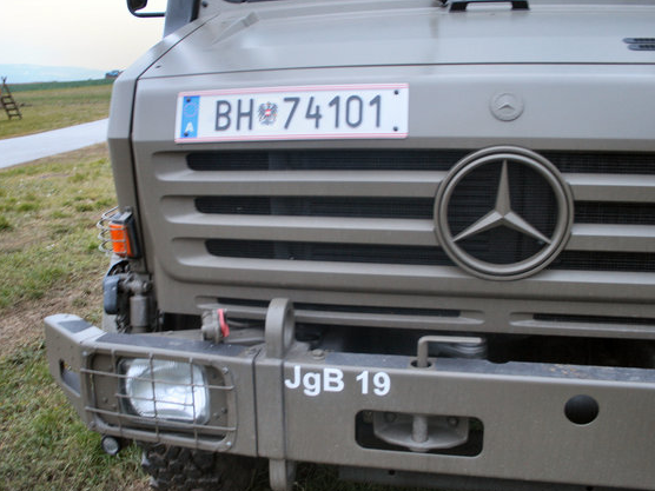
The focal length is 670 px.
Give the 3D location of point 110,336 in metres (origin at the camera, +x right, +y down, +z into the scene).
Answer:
(-0.67, 0.28, 2.03)

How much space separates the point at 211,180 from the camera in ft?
6.53

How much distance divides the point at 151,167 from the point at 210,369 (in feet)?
2.09

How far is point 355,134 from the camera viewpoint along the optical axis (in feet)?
6.09

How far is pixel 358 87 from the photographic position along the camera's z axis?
1.88m

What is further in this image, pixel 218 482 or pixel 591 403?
pixel 218 482

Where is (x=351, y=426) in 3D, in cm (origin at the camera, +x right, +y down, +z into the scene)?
(7, 50, 183)

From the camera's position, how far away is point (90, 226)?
6.94 meters

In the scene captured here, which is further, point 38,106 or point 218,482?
point 38,106

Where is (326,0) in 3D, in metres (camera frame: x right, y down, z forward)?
(0.00, -0.98, 2.68)

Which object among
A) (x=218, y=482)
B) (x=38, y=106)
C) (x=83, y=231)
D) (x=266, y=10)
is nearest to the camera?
(x=218, y=482)

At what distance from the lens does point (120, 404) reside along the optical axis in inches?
79.1

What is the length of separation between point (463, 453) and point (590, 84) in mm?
1094

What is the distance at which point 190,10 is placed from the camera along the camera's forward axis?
290 cm

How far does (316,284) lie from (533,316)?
64 centimetres

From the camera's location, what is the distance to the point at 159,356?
6.19ft

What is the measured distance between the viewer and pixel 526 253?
1.91m

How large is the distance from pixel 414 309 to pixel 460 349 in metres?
0.18

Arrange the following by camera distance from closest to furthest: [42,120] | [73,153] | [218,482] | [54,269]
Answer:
[218,482], [54,269], [73,153], [42,120]

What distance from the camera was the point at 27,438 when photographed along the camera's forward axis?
3105 mm

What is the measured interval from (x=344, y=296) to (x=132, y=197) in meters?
0.76

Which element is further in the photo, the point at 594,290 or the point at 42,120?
the point at 42,120

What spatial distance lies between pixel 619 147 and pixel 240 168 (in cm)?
104
